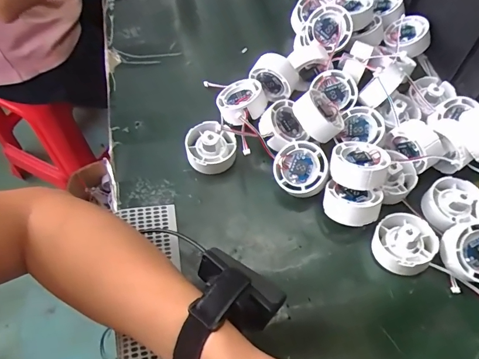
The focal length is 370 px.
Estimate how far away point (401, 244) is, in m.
0.334
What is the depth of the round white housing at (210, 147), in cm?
40.6
